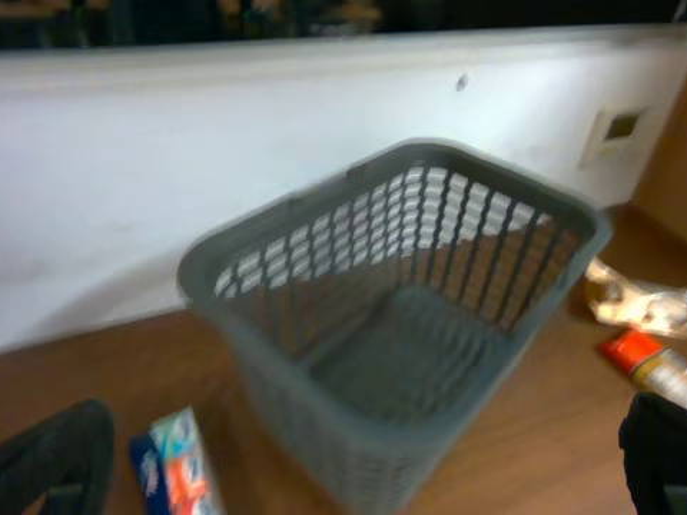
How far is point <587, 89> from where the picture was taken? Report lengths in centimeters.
79.2 cm
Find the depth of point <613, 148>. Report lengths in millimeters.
912 mm
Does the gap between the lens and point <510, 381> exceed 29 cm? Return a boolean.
True
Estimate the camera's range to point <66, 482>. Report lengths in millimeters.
78 mm
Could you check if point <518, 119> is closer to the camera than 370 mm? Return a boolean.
False
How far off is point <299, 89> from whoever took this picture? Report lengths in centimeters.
62.5 cm
